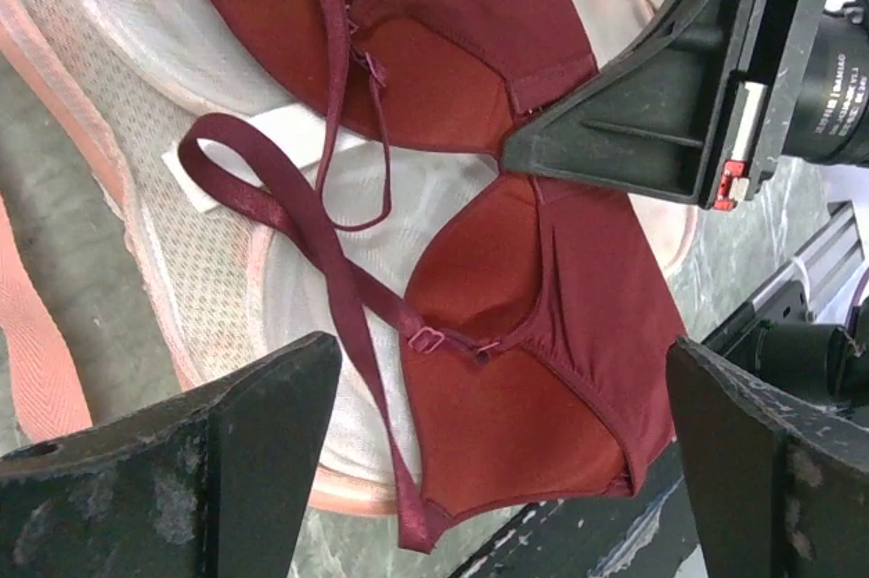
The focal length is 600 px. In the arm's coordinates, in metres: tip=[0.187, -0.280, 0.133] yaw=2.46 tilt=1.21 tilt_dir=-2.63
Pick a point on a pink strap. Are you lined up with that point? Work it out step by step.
Pink strap: pixel (47, 387)
Where the gripper would land if lowered straight down: (297, 353)
Gap right in the image ~ -0.077 m
Gap up in the image ~ -0.013 m
Image right, in the arm's axes = (cos(yaw), sin(yaw)) = (cos(2.46), sin(2.46)) = (-0.777, 0.630)
Image up, in the arm's axes = (-sin(yaw), cos(yaw)) = (-0.630, -0.777)
Move = gap right * image right + gap up * image up = -0.077 * (-0.777, 0.630) + (-0.013) * (-0.630, -0.777) = (0.068, -0.038) m
Goal = tip + move = (0.187, -0.280) + (0.068, -0.038) = (0.255, -0.318) m
Distance to move = sqrt(0.068**2 + (-0.038)**2) = 0.078 m
Lined up (within 0.02 m)? 0.078 >= 0.02, so no
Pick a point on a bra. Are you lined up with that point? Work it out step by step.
Bra: pixel (536, 318)
Where the gripper would land if lowered straight down: (297, 353)
Gap right in the image ~ 0.078 m
Gap up in the image ~ 0.017 m
Image right, in the arm's axes = (cos(yaw), sin(yaw)) = (cos(2.46), sin(2.46)) = (-0.777, 0.630)
Image up, in the arm's axes = (-sin(yaw), cos(yaw)) = (-0.630, -0.777)
Move = gap right * image right + gap up * image up = 0.078 * (-0.777, 0.630) + 0.017 * (-0.630, -0.777) = (-0.071, 0.036) m
Goal = tip + move = (0.187, -0.280) + (-0.071, 0.036) = (0.116, -0.244) m
Distance to move = sqrt((-0.071)**2 + 0.036**2) = 0.080 m
Lined up (within 0.02 m)? 0.080 >= 0.02, so no
